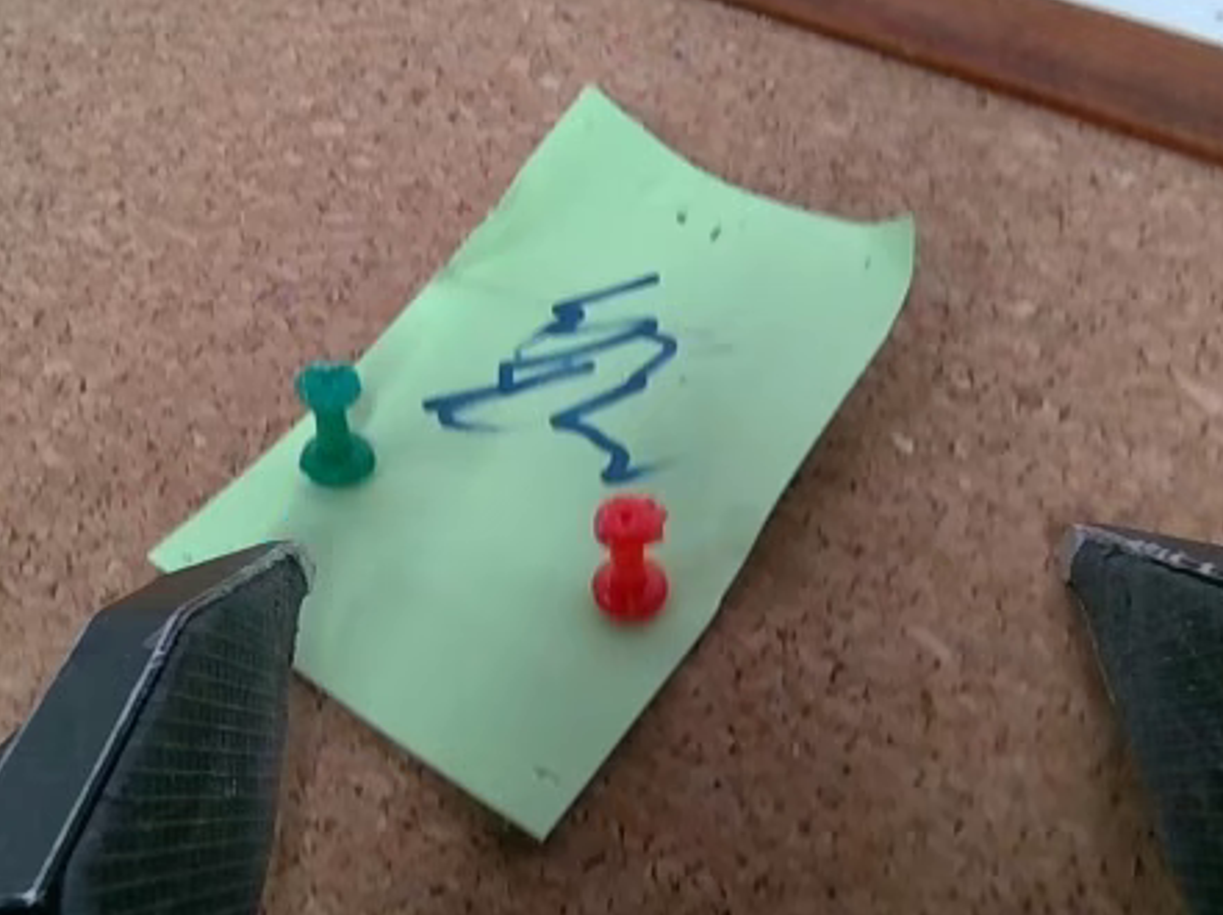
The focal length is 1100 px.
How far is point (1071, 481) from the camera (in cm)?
11.2
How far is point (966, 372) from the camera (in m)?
0.12
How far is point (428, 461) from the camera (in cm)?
12.1
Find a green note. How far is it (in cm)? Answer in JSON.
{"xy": [547, 450], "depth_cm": 11.9}
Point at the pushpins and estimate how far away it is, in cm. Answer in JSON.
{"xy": [630, 550], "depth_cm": 10.3}
